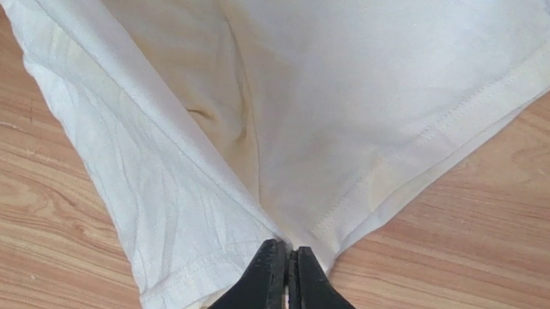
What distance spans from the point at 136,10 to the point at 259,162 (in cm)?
9.6

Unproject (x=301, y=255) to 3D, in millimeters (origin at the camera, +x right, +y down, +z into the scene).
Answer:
(7, 26, 129)

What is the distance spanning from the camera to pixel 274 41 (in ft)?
0.81

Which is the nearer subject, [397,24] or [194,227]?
[397,24]

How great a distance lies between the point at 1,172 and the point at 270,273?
8.67 inches

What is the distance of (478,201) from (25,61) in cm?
23.9

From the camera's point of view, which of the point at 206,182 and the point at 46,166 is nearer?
the point at 206,182

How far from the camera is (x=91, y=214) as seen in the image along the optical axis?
271mm

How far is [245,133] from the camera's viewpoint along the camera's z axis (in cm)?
25.0

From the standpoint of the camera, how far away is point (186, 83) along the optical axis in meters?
0.25

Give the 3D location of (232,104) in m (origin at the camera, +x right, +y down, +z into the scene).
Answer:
(-0.021, -0.024, 0.251)

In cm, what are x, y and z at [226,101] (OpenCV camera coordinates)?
(-2.3, -2.5, 25.1)

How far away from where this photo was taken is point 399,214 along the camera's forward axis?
0.25 m

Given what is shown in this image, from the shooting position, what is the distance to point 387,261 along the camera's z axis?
0.25 meters

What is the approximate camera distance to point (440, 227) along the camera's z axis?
24.5 centimetres

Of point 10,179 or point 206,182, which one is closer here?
point 206,182

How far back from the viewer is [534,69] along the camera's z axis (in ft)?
0.76

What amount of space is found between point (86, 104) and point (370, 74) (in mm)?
143

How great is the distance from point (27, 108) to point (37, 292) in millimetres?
102

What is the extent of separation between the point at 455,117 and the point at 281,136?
85mm

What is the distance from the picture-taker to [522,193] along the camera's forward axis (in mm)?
238
